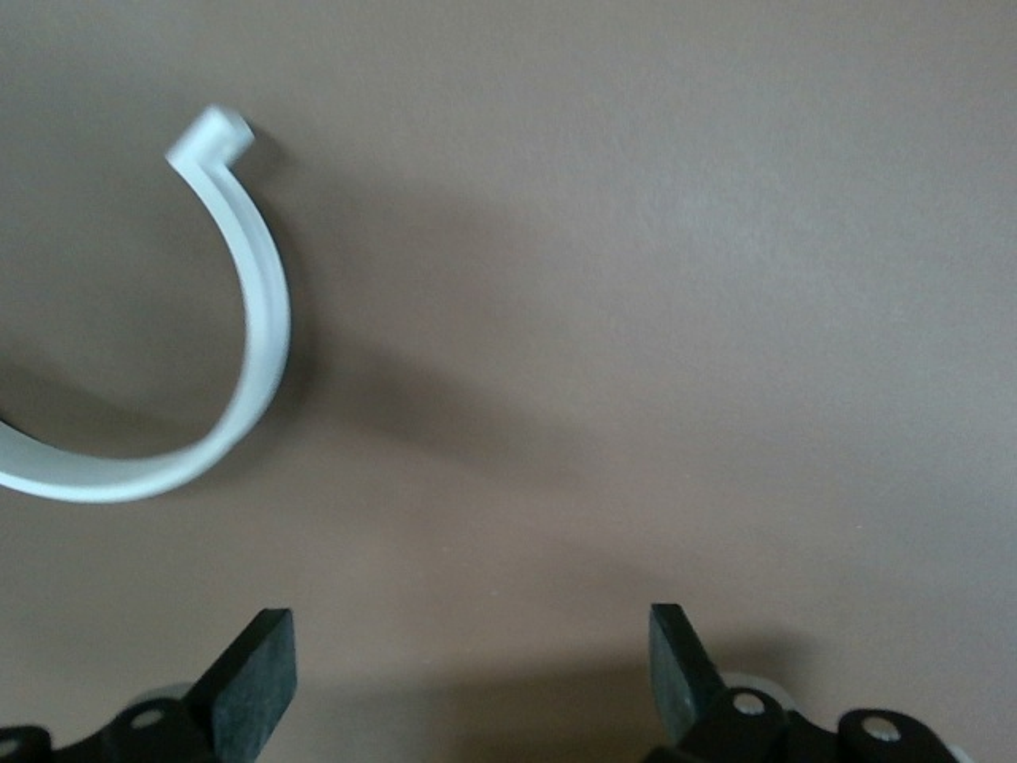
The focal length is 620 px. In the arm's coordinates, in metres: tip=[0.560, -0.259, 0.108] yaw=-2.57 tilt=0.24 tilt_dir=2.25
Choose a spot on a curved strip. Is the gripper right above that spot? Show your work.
Curved strip: at (37, 468)
Where the gripper would land: (482, 450)
Gap right in the image ≈ -0.184 m
Gap up in the image ≈ 0.002 m
Image right, in the arm's axes = (cos(yaw), sin(yaw)) = (cos(-2.57), sin(-2.57)) = (-0.841, -0.541)
Image up, in the arm's axes = (-sin(yaw), cos(yaw)) = (0.541, -0.841)
Move = gap right × image right + gap up × image up = -0.184 × (-0.841, -0.541) + 0.002 × (0.541, -0.841) = (0.156, 0.098) m
Target = tip + move = (0.560, -0.259) + (0.156, 0.098) = (0.716, -0.161) m
Length of the move = √(0.156² + 0.098²) = 0.184 m
Lined up (within 0.02 m)? 0.184 ≥ 0.02, so no
